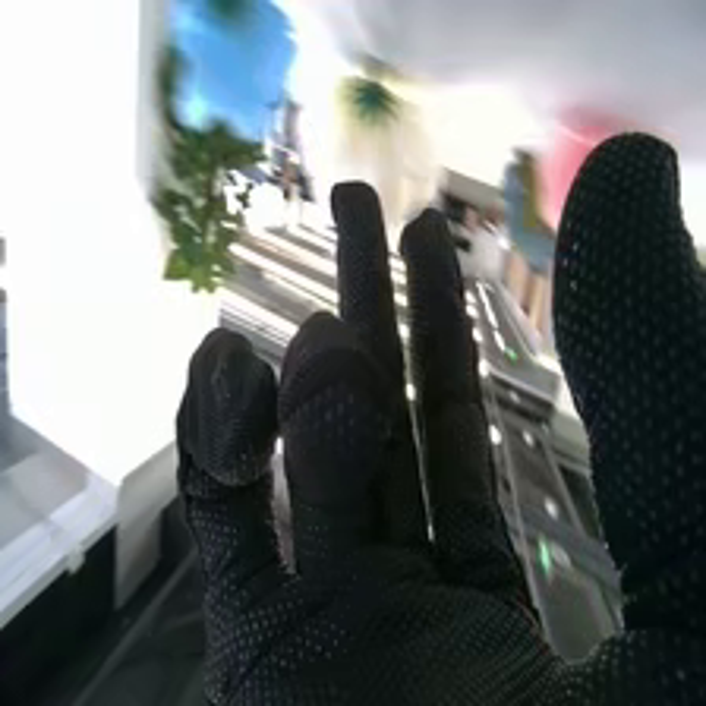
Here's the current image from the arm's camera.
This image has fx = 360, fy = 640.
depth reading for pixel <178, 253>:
11.0 feet.
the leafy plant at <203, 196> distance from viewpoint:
10.8 feet.
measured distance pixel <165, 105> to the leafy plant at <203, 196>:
1.7 feet.
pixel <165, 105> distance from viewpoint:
10.3 feet.
